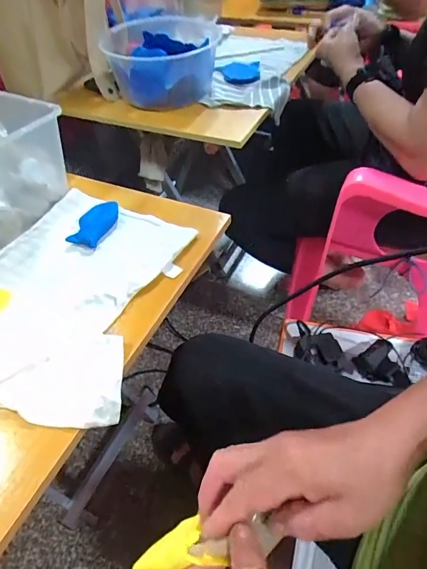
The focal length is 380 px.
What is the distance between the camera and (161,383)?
37.98 inches

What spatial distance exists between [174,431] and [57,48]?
86.1 cm

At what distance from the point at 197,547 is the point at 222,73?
0.844 metres

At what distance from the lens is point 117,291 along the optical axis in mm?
484

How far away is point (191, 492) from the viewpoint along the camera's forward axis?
836 mm

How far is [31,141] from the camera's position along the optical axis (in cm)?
57.2

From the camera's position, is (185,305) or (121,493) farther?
(185,305)

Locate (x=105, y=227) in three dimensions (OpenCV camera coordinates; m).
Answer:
(-0.162, -0.086, 0.579)

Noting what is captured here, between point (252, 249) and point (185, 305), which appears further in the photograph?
point (185, 305)

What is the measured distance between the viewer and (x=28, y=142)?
0.571 metres

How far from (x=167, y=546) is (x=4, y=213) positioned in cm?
47.1

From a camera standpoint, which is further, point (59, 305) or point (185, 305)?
point (185, 305)

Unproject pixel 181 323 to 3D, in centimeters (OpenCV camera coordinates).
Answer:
(-9.0, 10.8, 106.5)

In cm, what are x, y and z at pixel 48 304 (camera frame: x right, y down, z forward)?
(-20.8, 2.6, 48.3)

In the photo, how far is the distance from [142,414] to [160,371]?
0.123m

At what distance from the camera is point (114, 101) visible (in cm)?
77.6

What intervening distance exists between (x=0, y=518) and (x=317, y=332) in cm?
61.3

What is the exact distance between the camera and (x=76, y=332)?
44.8cm

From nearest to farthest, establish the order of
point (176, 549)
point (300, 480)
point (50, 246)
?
1. point (300, 480)
2. point (176, 549)
3. point (50, 246)

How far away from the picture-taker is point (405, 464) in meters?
0.237

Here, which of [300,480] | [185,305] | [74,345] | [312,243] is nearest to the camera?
[300,480]

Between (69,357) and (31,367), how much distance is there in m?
0.042

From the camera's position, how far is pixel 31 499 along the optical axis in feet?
1.166
